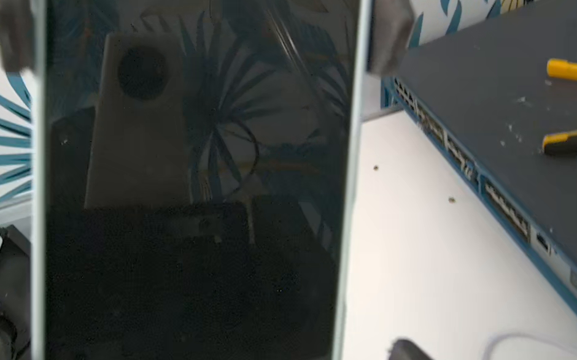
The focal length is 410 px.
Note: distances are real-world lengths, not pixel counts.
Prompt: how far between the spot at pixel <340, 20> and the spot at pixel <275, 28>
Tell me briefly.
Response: My estimate is 14mm.

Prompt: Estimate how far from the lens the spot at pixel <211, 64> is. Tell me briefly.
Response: It's about 82mm away.

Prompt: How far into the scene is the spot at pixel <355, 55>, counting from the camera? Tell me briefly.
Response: The depth is 93mm.

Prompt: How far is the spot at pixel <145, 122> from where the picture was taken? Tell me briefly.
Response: Maybe 81mm.

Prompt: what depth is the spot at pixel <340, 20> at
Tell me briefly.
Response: Estimated at 90mm.

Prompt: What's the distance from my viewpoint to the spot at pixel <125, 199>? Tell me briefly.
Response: Estimated at 84mm.

